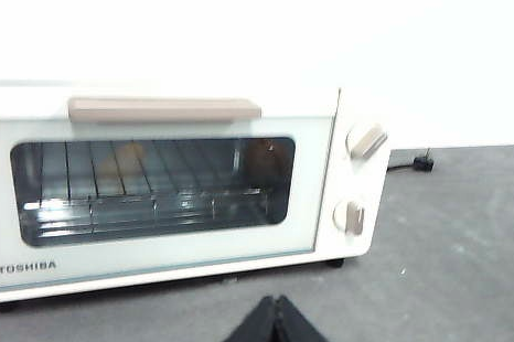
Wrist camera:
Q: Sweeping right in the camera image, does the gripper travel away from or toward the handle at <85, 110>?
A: Away from
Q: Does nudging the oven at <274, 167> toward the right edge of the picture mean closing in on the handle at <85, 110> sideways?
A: No
